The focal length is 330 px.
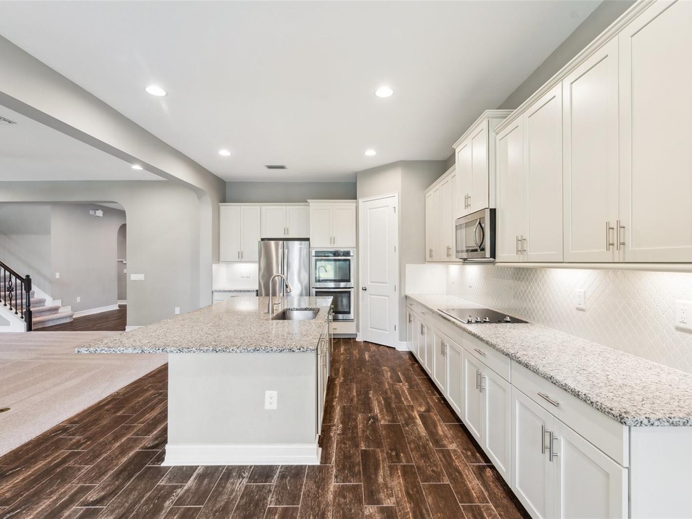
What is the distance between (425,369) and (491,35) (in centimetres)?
324

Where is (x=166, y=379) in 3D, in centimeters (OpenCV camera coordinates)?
(-209, 140, 384)

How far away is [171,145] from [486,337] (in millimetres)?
4232

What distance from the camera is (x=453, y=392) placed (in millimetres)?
2755

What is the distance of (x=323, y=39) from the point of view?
7.05 ft

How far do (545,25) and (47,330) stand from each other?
8.60 metres

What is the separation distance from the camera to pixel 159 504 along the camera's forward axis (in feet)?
6.03

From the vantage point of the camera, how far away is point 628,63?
51.6 inches

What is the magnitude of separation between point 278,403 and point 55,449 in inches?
67.6

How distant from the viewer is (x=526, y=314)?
265 centimetres

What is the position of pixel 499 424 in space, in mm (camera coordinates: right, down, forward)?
(905, 969, 1926)

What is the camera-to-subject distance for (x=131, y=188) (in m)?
6.01

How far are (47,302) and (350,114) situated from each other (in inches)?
312

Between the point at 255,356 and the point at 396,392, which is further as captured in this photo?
the point at 396,392

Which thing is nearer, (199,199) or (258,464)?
(258,464)

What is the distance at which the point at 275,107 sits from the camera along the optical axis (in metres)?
3.12

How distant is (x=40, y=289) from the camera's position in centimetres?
719

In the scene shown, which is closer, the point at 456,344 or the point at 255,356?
the point at 255,356

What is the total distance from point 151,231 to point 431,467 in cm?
594

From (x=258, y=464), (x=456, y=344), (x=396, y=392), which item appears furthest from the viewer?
(x=396, y=392)

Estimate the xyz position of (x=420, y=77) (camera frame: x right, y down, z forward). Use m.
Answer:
(0.60, -1.45, 2.61)

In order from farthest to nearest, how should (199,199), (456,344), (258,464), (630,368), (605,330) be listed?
(199,199), (456,344), (258,464), (605,330), (630,368)

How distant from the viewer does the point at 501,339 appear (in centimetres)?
202
